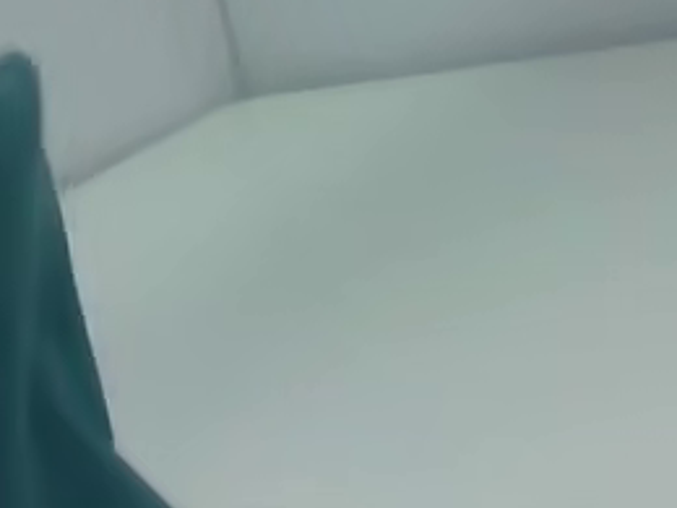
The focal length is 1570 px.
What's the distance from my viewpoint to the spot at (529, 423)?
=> It's about 50.2 cm away.
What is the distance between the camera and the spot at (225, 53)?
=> 114.3 cm, roughly.
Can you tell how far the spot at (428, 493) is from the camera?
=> I'd say 47.2 cm.
